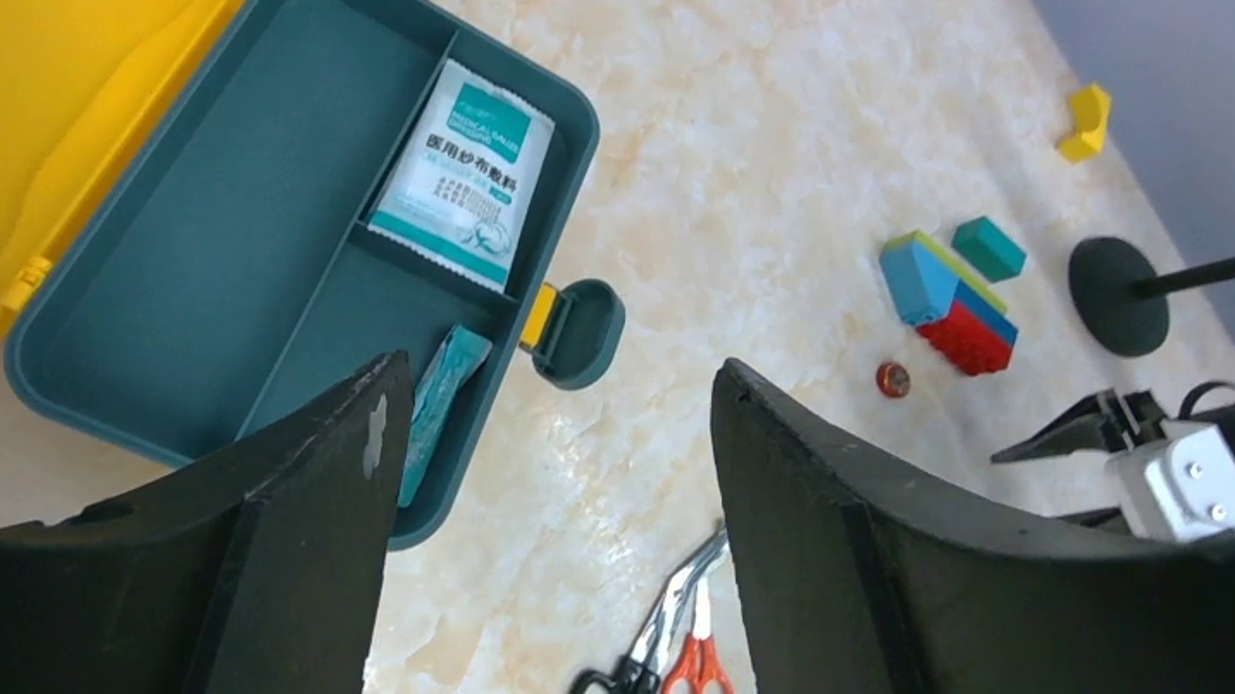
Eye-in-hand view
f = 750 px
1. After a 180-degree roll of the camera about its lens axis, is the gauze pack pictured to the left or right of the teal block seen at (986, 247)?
Right.
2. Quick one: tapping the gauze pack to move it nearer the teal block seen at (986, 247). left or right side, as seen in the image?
Left.
